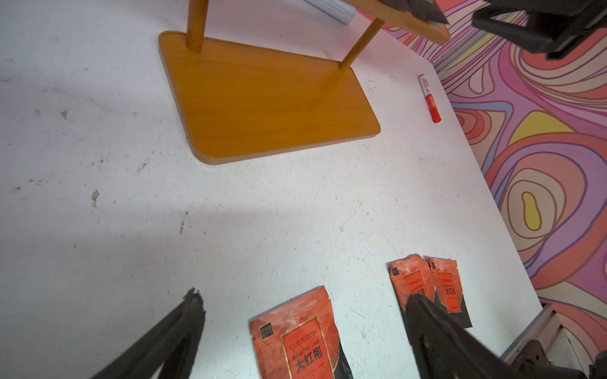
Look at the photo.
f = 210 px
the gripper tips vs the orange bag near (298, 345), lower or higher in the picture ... Higher.
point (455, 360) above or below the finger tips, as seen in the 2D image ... Below.
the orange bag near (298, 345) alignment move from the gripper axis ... Left: 1 centimeter and down: 10 centimeters.
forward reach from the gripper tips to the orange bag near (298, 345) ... 4 centimeters.
